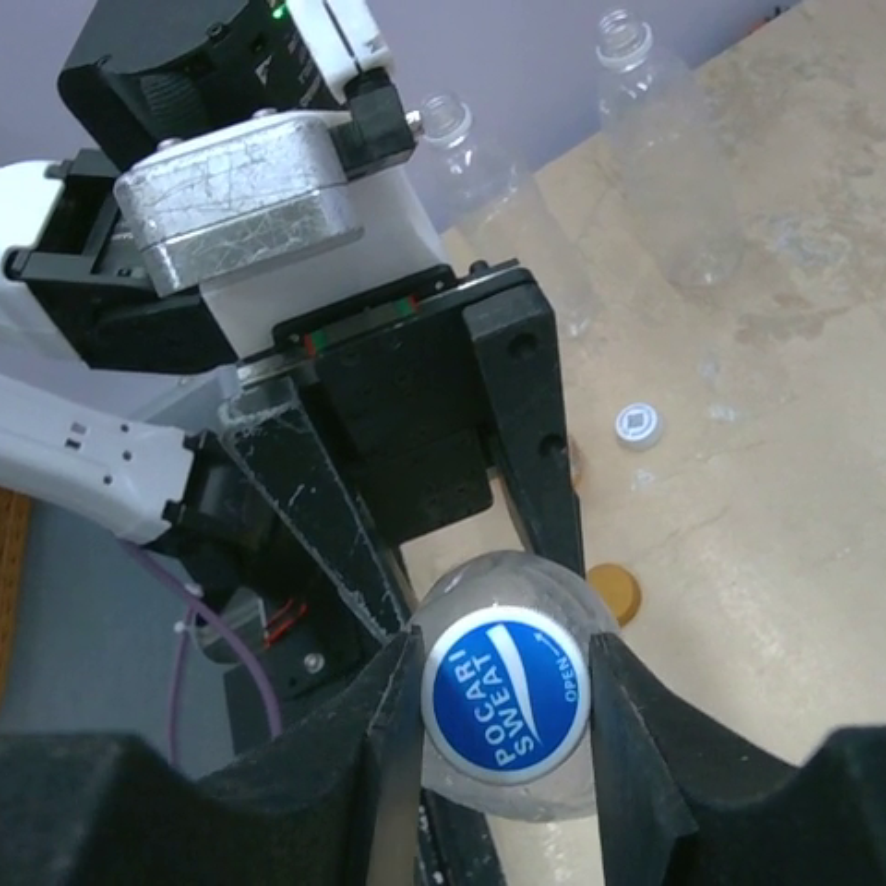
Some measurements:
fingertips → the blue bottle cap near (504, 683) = 0.018 meters
